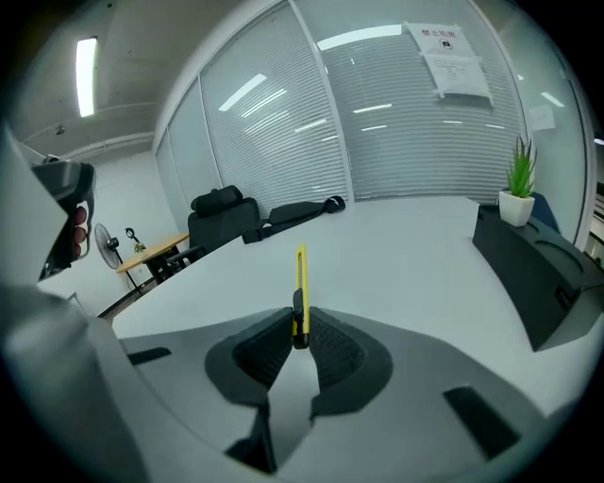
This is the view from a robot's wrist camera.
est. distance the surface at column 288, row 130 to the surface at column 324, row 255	79.4cm
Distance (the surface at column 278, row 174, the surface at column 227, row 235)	55.3cm
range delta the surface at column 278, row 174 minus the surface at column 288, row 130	15.6cm
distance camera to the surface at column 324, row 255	31.0cm
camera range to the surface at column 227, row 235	94.8cm
